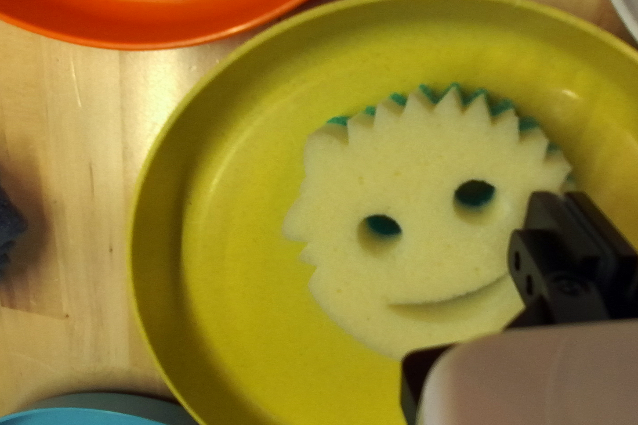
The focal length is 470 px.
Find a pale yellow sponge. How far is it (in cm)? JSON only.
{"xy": [426, 171], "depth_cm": 15.3}
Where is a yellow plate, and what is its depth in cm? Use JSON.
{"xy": [277, 381], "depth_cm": 24.6}
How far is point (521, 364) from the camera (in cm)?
7.3
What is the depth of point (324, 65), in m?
0.17
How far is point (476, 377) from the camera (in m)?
0.07
